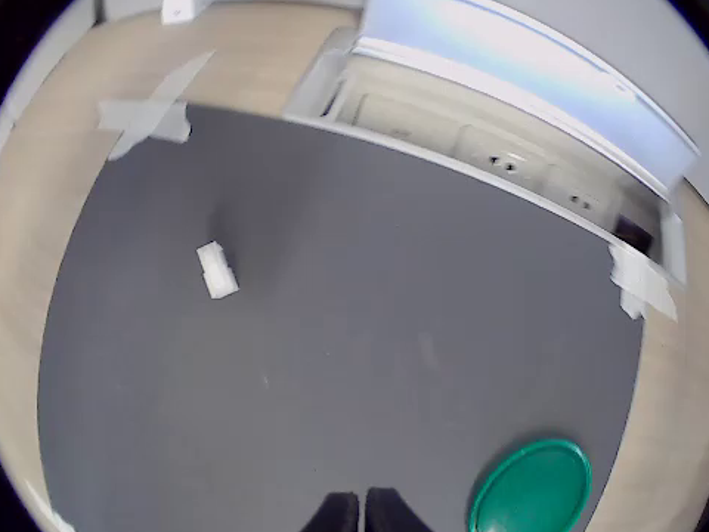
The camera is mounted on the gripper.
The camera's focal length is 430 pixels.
Compute the depth of pixel column 584, row 507 in camera coordinates.
About 18.1 cm
In terms of distance to the camera, which is greater: pixel column 135, row 392 or pixel column 466, row 61?
Pixel column 466, row 61
Give a pixel on the green lid, and its distance along the optical axis in centimeters.
column 532, row 500, 18.1 cm
What's the camera's distance to the white terminal?
About 19.3 cm
